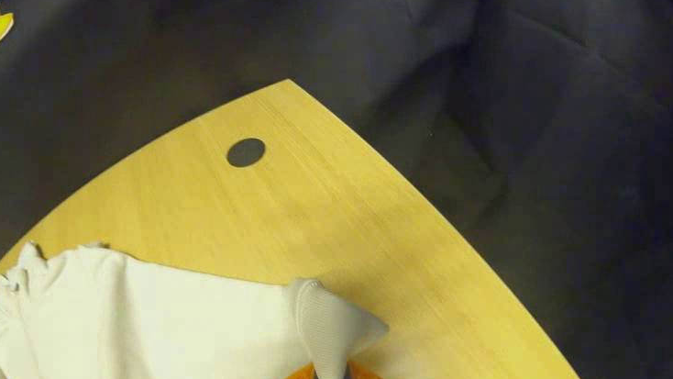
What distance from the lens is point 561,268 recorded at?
0.488m

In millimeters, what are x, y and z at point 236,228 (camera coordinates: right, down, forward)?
(-113, 48, 312)

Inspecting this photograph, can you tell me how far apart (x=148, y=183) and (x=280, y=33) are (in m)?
0.325

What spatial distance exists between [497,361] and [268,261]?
0.269 metres

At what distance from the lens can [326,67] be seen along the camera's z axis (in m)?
0.505

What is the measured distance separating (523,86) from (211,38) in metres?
0.517

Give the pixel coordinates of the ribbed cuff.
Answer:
(328,328)

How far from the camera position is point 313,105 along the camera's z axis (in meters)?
0.447

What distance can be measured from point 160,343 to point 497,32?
723 mm

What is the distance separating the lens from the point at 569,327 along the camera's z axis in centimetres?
48.6

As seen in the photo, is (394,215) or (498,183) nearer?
(394,215)

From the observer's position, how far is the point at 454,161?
25.81 inches

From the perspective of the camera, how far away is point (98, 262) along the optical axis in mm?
271

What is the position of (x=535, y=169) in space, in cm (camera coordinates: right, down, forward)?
(39.1, -6.1, 48.1)

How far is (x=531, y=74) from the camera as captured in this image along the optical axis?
0.395 m

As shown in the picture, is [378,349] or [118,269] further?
[118,269]

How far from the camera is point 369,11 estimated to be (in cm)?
42.5

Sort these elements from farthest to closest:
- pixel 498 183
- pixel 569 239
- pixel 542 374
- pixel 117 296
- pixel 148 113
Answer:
pixel 498 183
pixel 569 239
pixel 148 113
pixel 117 296
pixel 542 374
